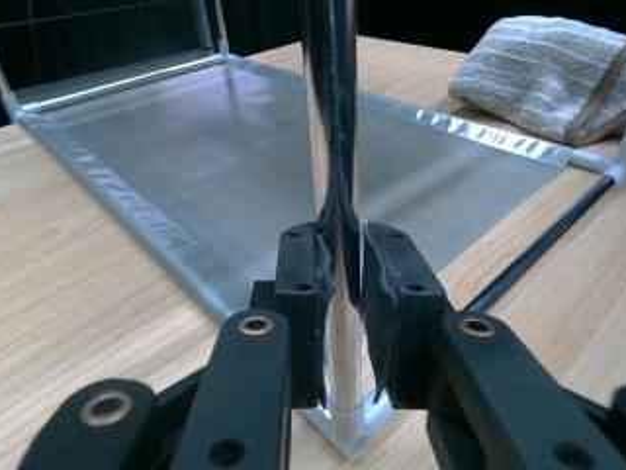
Operator: Let me know whether the spot at pixel column 441, row 316 is farther from the camera than 4 centimeters.
Robot: Yes.
Operator: Compute the depth of the spot at pixel column 153, row 292 in camera coordinates. Use cm.
Robot: 22.0
Operator: How far does the camera sit from the spot at pixel column 456, row 181 in cm?
Robot: 29.5
Operator: What is the depth value of the spot at pixel column 400, row 85 in cm?
Robot: 46.1
Operator: Okay, the spot at pixel column 480, row 104 versus the spot at pixel column 255, row 24: which one's closer to the camera?
Robot: spot at pixel column 480, row 104
